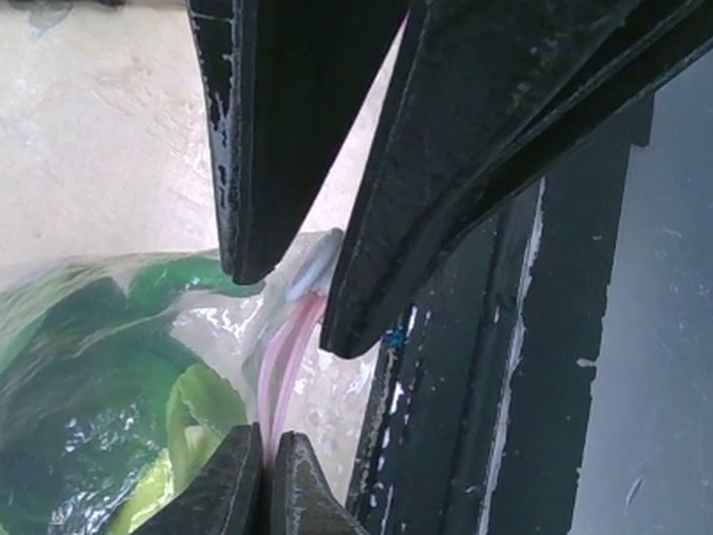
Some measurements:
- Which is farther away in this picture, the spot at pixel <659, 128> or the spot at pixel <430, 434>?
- The spot at pixel <659, 128>.
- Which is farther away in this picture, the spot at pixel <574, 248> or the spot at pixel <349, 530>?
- The spot at pixel <574, 248>.
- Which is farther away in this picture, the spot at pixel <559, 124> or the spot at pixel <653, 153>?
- The spot at pixel <653, 153>.
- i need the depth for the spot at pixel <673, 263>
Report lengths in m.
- 0.473 metres.
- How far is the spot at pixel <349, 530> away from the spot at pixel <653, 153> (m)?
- 0.453 metres.
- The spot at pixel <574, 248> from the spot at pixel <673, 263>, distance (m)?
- 0.062 metres.
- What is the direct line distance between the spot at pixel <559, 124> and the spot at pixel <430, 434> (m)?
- 0.327 metres.
